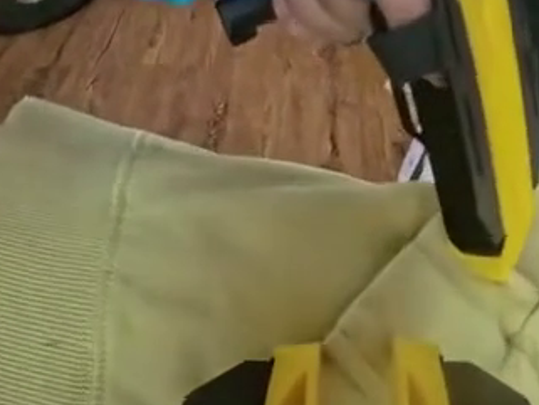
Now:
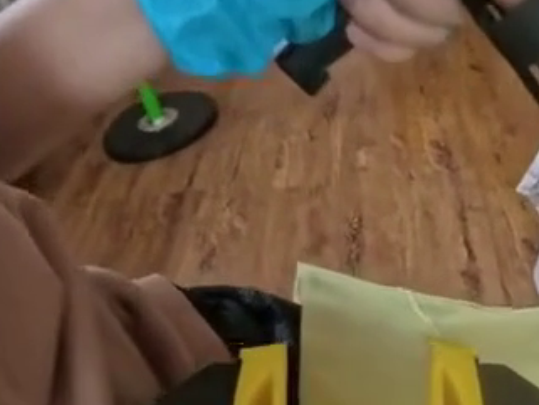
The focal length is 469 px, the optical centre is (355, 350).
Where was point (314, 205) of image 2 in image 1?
[182, 87]
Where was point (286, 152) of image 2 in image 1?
[163, 30]
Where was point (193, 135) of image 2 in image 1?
[71, 8]
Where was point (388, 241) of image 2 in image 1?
[251, 128]
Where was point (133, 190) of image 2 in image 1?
out of view
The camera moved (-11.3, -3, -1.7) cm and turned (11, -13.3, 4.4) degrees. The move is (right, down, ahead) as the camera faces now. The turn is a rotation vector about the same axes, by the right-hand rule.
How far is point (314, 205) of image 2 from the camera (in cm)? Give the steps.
Match in image 1: (182, 87)
Lens distortion: too large to triangulate
Estimated depth ≈ 128.9 cm
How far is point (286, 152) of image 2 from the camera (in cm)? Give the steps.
Match in image 1: (163, 30)
Lens distortion: too large to triangulate
Estimated depth ≈ 141.3 cm
